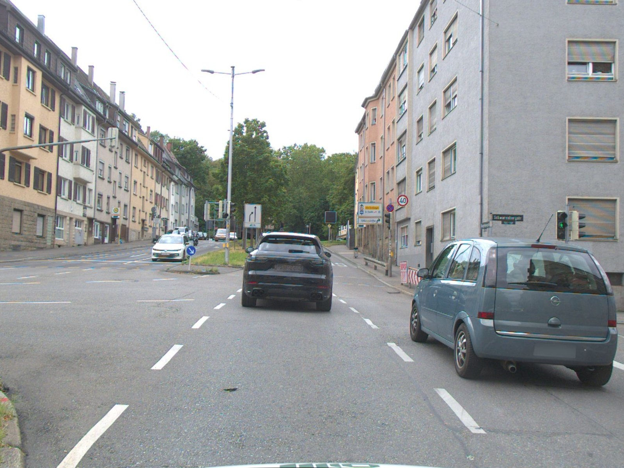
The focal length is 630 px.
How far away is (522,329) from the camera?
21.5ft

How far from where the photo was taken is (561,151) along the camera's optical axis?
22467 millimetres

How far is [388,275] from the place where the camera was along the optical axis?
3284 centimetres

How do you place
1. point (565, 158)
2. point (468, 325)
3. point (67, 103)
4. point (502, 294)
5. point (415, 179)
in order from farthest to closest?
point (67, 103), point (415, 179), point (565, 158), point (468, 325), point (502, 294)

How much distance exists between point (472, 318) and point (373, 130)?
4498cm

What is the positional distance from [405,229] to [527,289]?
105 ft

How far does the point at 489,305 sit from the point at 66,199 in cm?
4840

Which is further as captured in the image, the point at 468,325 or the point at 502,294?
the point at 468,325

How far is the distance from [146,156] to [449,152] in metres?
55.3

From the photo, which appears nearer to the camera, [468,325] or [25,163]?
[468,325]

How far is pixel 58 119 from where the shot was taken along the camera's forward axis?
47.9m

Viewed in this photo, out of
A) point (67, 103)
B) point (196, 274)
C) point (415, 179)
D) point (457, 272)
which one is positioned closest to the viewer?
point (457, 272)

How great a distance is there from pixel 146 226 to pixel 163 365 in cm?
7418

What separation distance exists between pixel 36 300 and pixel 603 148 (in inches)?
757

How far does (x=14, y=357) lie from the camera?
716 cm

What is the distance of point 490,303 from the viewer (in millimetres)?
6650

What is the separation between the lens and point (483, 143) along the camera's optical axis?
23.1m

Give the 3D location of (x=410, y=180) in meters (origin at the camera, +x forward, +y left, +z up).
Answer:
(36.47, -5.69, 2.95)

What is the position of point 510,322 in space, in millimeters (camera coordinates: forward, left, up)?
(6550, -2049, -868)

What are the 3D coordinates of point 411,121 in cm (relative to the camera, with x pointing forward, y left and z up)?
(3666, -575, 625)

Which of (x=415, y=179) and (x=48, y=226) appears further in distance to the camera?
(x=48, y=226)

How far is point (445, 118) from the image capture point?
1142 inches

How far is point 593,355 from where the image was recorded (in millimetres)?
6475
